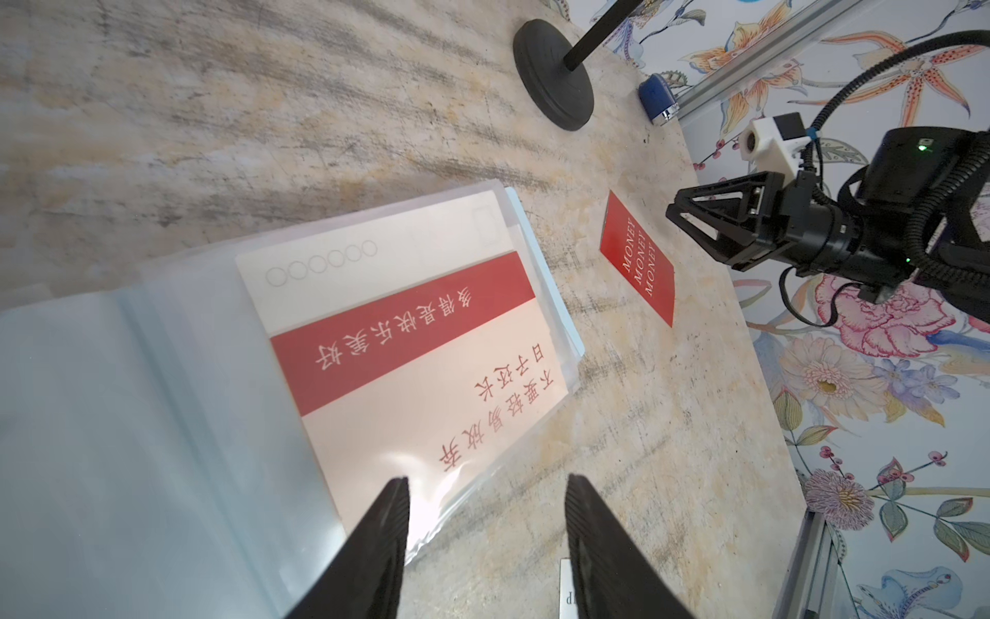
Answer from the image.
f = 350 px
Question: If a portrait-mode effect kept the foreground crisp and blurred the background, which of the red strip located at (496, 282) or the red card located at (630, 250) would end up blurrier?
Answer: The red card.

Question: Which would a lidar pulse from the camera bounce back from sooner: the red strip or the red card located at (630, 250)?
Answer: The red strip.

